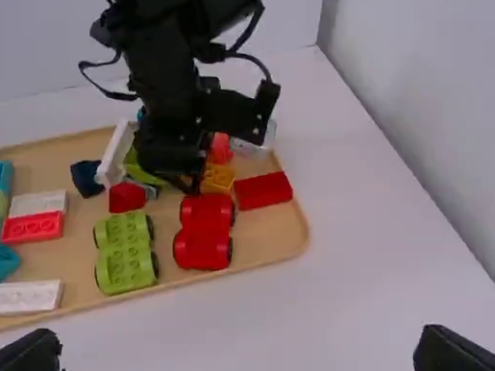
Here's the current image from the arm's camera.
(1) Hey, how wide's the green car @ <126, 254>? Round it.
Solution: 6 cm
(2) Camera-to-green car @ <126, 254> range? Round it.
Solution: 40 cm
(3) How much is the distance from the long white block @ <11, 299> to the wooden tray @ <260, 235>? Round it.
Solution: 27 cm
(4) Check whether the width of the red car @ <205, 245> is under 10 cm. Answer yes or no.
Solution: yes
